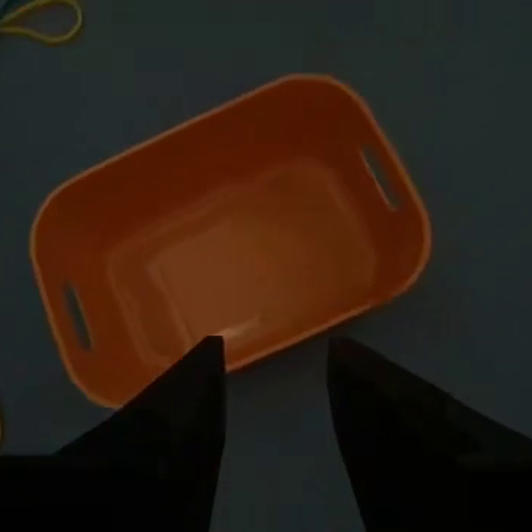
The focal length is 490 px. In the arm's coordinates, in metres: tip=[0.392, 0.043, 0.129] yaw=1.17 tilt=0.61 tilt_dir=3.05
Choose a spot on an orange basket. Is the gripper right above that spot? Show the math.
Orange basket: pixel (236, 234)
Spot straight below the gripper: (313, 369)
Gap right in the picture ≈ -0.038 m
Gap up in the picture ≈ 0.070 m
Picture right, in the arm's axes = (cos(yaw), sin(yaw)) = (cos(1.17), sin(1.17)) = (0.390, 0.921)
Picture up, in the arm's axes = (-sin(yaw), cos(yaw)) = (-0.921, 0.390)
Move = gap right × picture right + gap up × picture up = -0.038 × (0.390, 0.921) + 0.070 × (-0.921, 0.390) = (-0.079, -0.008) m
Target = tip + move = (0.392, 0.043) + (-0.079, -0.008) = (0.313, 0.035) m
Distance to move = √((-0.079)² + (-0.008)²) = 0.079 m
Lined up (within 0.02 m)? 0.079 ≥ 0.02, so no
